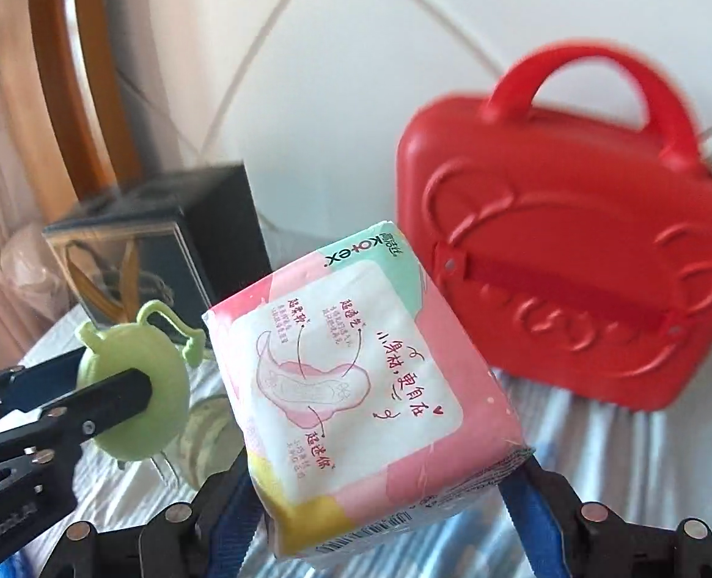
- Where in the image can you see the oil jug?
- not found
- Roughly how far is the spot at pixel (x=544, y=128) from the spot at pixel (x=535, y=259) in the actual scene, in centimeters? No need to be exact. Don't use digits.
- nine centimetres
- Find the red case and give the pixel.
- (x=578, y=267)
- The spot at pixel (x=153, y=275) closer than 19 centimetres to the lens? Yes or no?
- no
